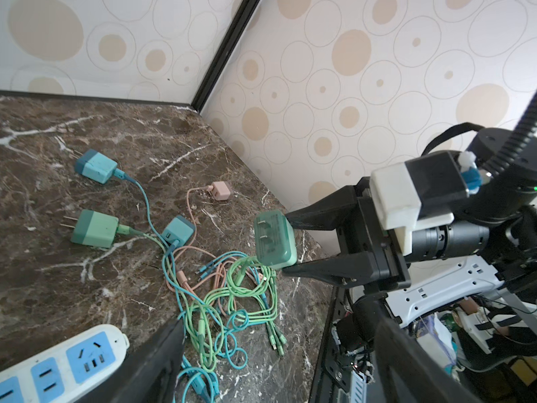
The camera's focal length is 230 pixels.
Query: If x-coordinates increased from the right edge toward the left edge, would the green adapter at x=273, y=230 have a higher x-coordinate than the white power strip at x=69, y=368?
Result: No
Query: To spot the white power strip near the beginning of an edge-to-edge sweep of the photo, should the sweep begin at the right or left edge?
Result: Left
